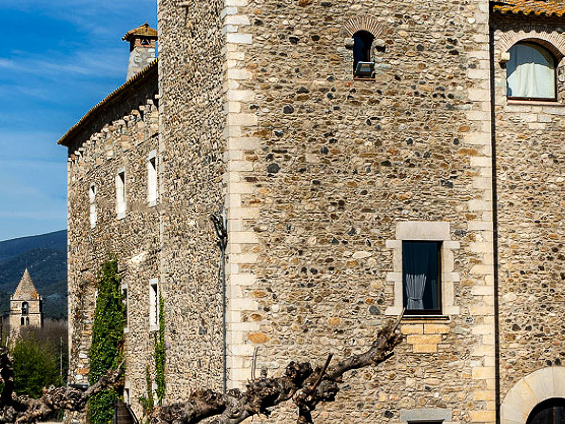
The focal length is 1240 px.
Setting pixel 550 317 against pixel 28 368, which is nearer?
pixel 550 317

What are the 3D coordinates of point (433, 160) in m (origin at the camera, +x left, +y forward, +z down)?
(-2.42, 19.75, -0.82)

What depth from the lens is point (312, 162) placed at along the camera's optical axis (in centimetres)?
1940

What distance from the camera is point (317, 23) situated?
19.6 meters

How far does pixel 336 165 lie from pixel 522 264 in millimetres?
3976

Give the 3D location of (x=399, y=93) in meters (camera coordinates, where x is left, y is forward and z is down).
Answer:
(-1.87, 19.73, -1.90)

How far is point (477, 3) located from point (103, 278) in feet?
44.7

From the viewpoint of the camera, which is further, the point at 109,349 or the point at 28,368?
the point at 28,368

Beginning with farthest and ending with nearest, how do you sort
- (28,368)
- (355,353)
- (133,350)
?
(28,368) > (133,350) > (355,353)

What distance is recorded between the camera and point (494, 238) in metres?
20.9

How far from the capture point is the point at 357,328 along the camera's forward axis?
63.4ft

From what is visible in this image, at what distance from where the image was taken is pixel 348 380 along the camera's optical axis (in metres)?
19.1

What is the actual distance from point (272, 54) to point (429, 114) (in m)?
2.68

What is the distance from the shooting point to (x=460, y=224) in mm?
19733

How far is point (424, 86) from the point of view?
780 inches

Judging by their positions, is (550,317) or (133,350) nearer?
(550,317)

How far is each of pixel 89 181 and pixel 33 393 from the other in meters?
20.2

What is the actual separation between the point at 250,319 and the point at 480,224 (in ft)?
13.2

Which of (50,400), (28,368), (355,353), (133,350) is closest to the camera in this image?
(50,400)

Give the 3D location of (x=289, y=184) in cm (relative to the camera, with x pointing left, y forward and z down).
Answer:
(-12, 1930, -43)

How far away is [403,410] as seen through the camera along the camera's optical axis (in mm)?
19315

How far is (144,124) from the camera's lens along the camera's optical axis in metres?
26.9

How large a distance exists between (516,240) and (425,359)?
3.00 metres
